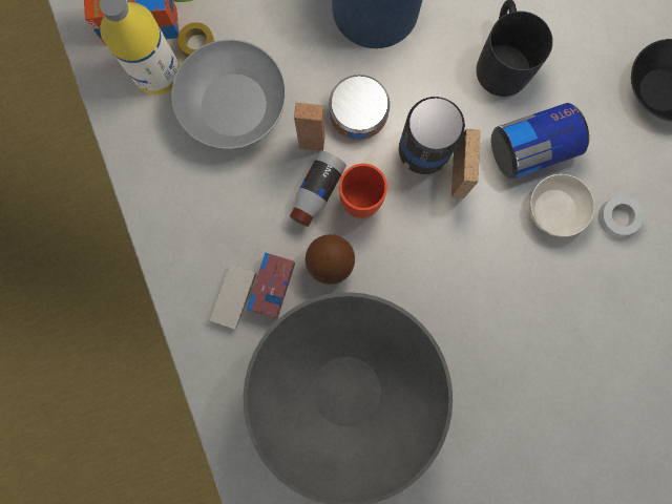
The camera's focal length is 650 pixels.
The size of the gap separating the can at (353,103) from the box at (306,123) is 0.7 inches.
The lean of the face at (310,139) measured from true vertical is 0 degrees.
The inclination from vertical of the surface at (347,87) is 89 degrees.
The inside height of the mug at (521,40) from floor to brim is 3.6 inches.
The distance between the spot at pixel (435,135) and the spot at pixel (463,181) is 2.7 inches.
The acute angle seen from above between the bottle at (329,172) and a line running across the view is 62 degrees.
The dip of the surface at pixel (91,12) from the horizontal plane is 2 degrees.
